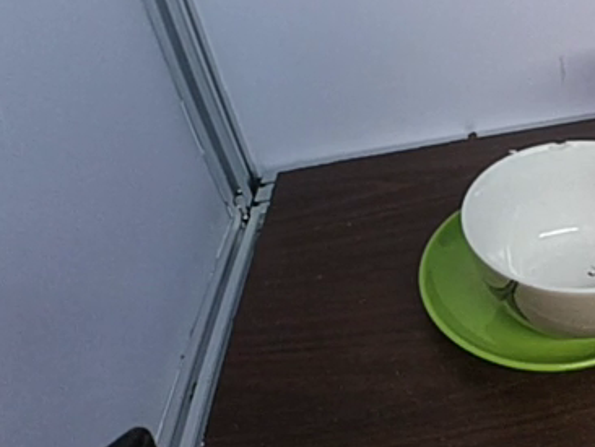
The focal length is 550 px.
depth reading for point (221, 43) = 46.0 cm
nearer to lens (point (280, 208) / point (457, 361)) = point (457, 361)
far object point (573, 251) vs point (465, 168) = point (465, 168)
camera range to point (262, 228) = 43.0 cm
